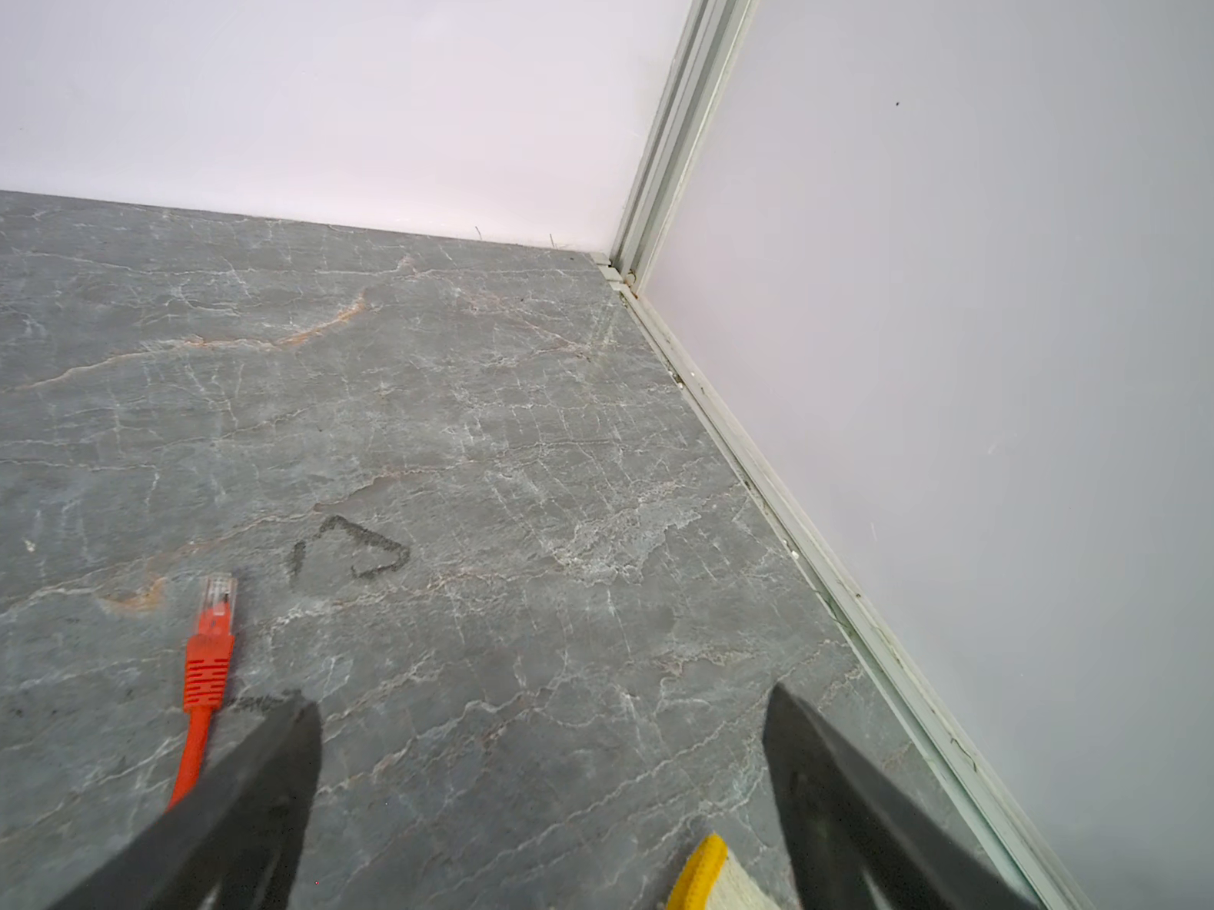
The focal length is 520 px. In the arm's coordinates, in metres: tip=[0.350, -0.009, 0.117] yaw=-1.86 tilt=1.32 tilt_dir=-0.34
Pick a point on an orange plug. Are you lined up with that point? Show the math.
Orange plug: at (208, 649)
Where the gripper would land if lowered vertically: (466, 868)
Gap right in the image ≈ -0.095 m
Gap up in the image ≈ 0.051 m
Image right, in the arm's axes = (cos(yaw), sin(yaw)) = (cos(-1.86), sin(-1.86)) = (-0.285, -0.958)
Image up, in the arm's axes = (-sin(yaw), cos(yaw)) = (0.958, -0.285)
Move = gap right × image right + gap up × image up = -0.095 × (-0.285, -0.958) + 0.051 × (0.958, -0.285) = (0.076, 0.076) m
Goal = tip + move = (0.350, -0.009) + (0.076, 0.076) = (0.426, 0.067) m
Distance to move = √(0.076² + 0.076²) = 0.107 m
Lined up (within 0.02 m)? 0.107 ≥ 0.02, so no
